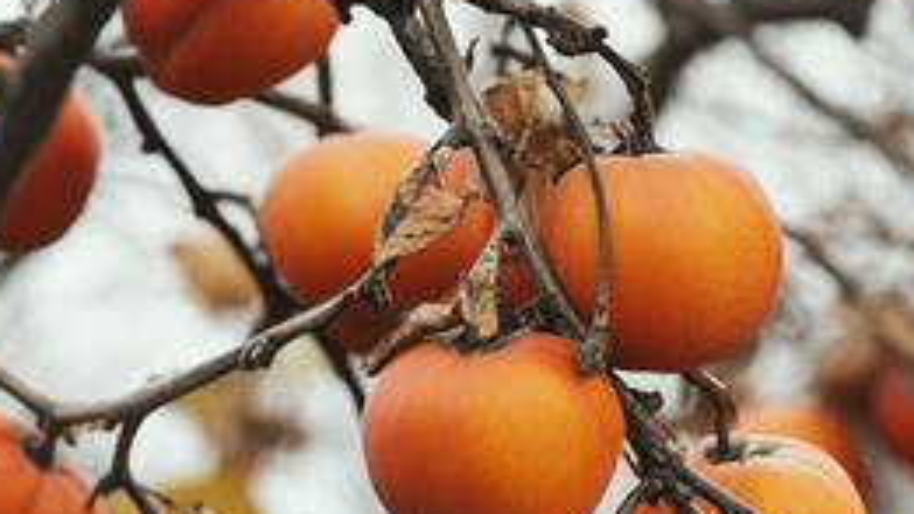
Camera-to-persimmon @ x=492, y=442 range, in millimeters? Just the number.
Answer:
516
